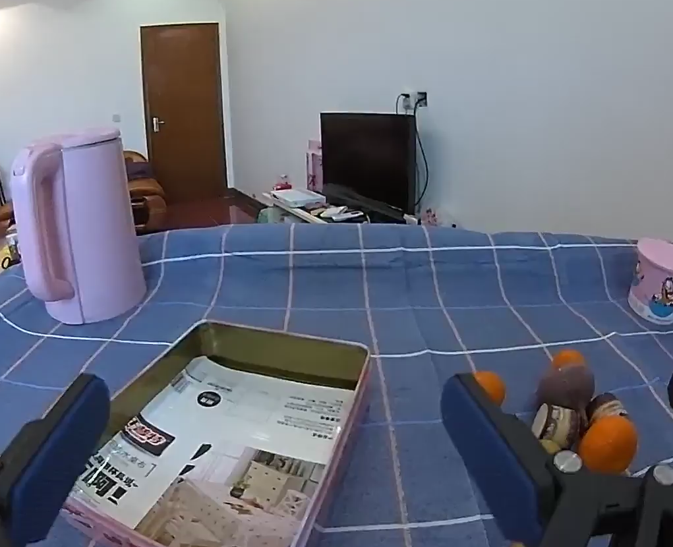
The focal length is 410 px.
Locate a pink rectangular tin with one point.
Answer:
[353,408]

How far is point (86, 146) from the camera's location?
34.7 centimetres

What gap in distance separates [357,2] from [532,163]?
1365 mm

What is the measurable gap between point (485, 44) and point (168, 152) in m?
3.556

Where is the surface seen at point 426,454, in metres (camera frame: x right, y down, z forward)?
(0.066, 0.124, 0.256)

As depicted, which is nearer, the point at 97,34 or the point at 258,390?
the point at 258,390

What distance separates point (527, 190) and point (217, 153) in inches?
144.49

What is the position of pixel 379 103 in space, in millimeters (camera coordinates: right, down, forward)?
(246, -885, 1979)

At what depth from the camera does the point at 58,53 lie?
2.916 m

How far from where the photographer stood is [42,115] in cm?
303.4

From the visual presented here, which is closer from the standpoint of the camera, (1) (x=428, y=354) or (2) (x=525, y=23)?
(1) (x=428, y=354)

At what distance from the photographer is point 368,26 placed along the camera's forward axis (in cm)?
186.8

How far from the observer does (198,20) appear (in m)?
3.588

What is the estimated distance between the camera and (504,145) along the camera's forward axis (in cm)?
139.4

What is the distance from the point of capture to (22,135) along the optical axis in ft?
9.778

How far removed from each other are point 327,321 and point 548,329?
25.1cm

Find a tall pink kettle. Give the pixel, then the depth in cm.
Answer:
(74, 227), 36.0 cm

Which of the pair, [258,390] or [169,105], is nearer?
[258,390]

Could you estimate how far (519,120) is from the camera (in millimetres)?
1300
